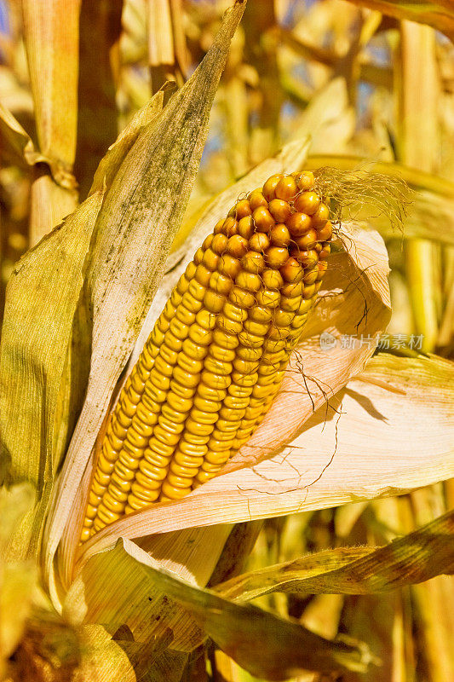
Input: What is the depth value of the dried leaf at pixel (207, 224) (m)?
Output: roughly 0.336 meters
Input: How far from the camera would you say the corn cob at pixel (215, 350) is (m)?
Output: roughly 0.281 meters
Input: What's the depth of the pale husk leaf at pixel (289, 397) in this frame (m)?
Output: roughly 0.320 meters
Input: Now find how far the corn cob at pixel (215, 350) is from the dried leaf at pixel (207, 224). Give it in m.
Output: roughly 0.078 meters
Input: How far back from the lens is point (143, 413) (m)?
Output: roughly 0.294 meters
Input: What depth does the camera see point (25, 546) at (m)?
Output: roughly 0.279 meters
